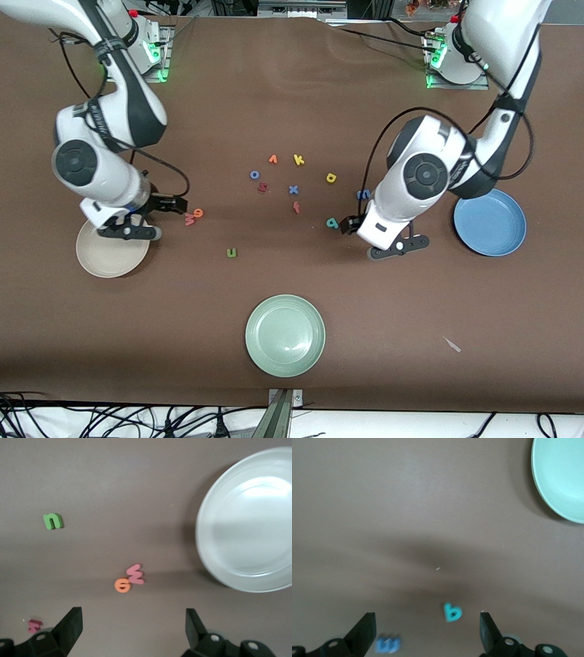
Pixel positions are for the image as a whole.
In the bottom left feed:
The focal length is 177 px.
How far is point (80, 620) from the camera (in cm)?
14.7
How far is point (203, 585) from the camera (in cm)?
29.5
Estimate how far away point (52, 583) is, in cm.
30.7
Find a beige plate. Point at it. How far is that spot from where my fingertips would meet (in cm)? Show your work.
Where the fingertips would meet: pixel (135, 612), depth ≈ 16.4 cm
Beige plate: pixel (246, 575), depth ≈ 27.9 cm
Forward = object depth − fingertip depth = 27.9 − 16.4 = 11.5 cm
Right of the fingertips ≈ 16.9 cm
Down from the fingertips ≈ -1.7 cm
Straight-line distance = √(forward² + right² + down²) = √(11.5² + 16.9² + (-1.7)²) = 20.5 cm
